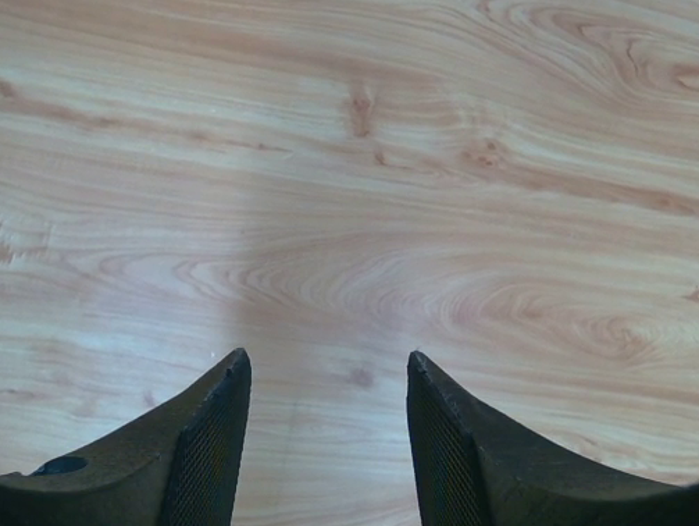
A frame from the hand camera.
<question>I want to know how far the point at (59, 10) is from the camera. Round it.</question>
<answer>31 cm</answer>
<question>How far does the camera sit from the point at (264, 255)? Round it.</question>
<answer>34 cm</answer>
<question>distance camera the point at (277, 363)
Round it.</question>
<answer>34 cm</answer>
